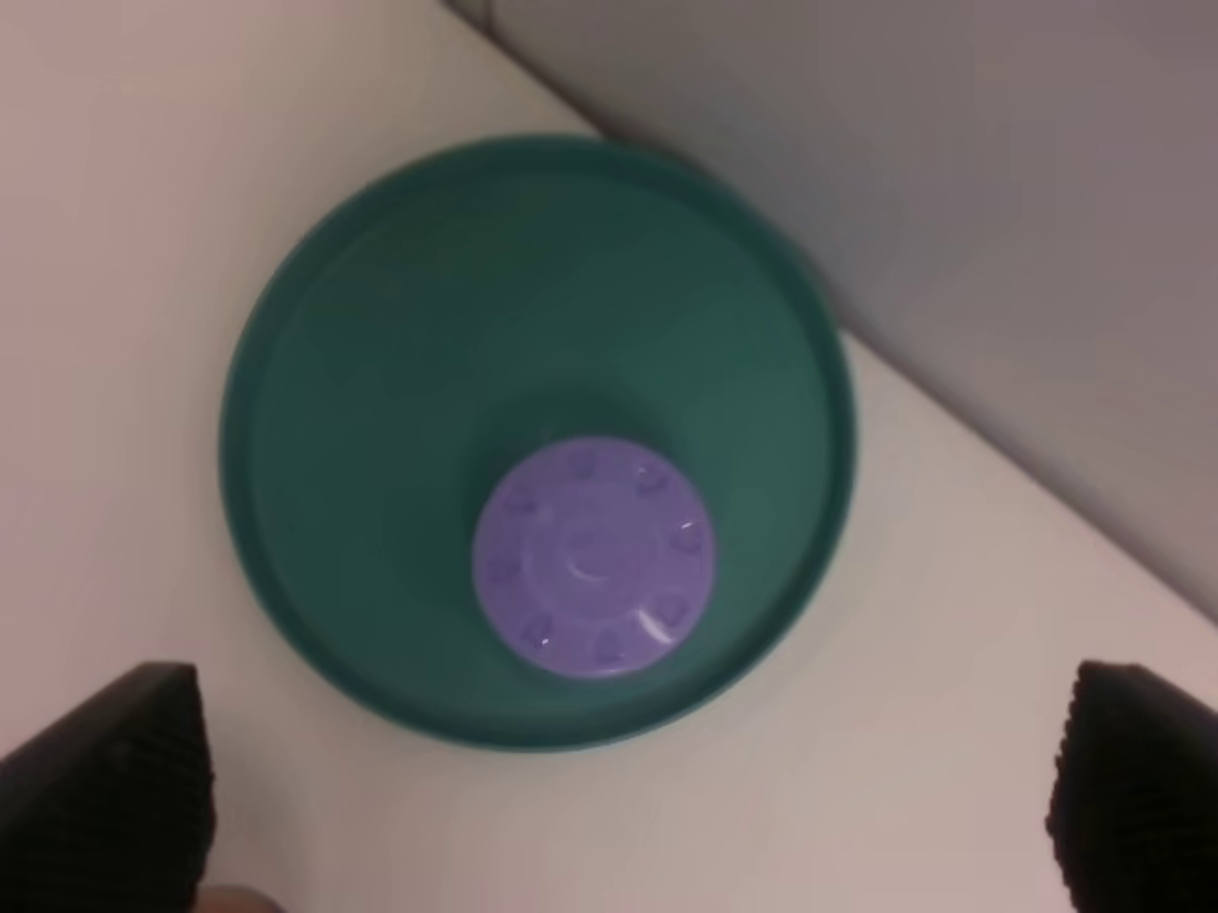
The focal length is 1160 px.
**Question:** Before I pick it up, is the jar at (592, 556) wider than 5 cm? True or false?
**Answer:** True.

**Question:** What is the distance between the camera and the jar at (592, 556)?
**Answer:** 38 cm.

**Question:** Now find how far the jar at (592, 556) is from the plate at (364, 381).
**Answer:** 11 cm.

